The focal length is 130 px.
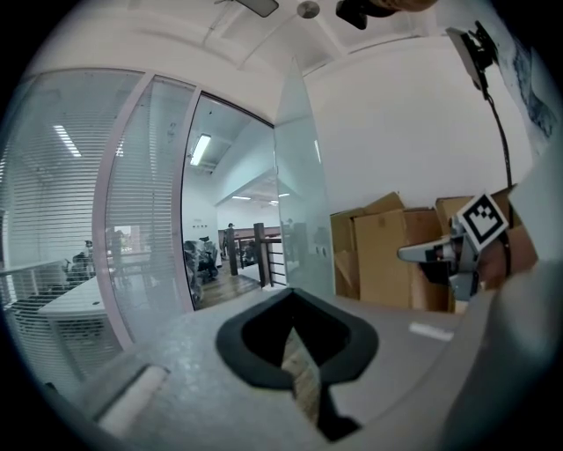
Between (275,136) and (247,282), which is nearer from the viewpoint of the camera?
(275,136)

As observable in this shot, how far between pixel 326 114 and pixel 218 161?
134.08 inches

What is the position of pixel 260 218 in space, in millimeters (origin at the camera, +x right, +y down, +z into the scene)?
(-779, -135, 4086)

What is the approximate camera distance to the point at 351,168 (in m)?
1.03

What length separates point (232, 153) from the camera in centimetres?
288.2

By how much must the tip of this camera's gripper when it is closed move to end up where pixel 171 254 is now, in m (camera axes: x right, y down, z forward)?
(-0.624, 0.113, 0.463)

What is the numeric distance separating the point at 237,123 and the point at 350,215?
300.9cm

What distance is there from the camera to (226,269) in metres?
3.48

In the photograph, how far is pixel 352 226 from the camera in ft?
2.65

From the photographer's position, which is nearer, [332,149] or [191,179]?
[332,149]

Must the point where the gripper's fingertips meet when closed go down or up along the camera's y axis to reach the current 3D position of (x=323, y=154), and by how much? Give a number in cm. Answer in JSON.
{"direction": "up", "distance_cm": 73.8}

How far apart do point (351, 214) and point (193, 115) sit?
1.32 m

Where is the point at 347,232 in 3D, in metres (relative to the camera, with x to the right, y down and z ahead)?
(0.433, 0.068, 0.874)

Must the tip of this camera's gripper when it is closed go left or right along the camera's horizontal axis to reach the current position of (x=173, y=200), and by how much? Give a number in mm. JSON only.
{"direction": "left", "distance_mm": 631}

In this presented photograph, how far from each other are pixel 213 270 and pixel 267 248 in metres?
1.60

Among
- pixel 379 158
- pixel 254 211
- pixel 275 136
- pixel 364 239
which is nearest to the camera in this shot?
pixel 364 239

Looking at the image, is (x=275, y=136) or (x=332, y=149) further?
(x=275, y=136)

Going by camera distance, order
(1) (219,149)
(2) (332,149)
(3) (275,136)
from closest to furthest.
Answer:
(2) (332,149), (3) (275,136), (1) (219,149)

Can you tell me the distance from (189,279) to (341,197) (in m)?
2.00

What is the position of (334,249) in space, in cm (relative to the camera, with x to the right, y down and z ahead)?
(36.8, 20.0, 95.5)

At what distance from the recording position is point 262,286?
7.278 feet

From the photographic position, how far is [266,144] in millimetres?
2063

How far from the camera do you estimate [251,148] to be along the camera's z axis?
2366mm

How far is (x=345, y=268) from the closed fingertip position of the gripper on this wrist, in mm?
751

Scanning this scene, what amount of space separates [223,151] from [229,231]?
85.33 inches

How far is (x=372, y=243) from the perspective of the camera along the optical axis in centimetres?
67.5

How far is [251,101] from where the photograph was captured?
40.93 inches
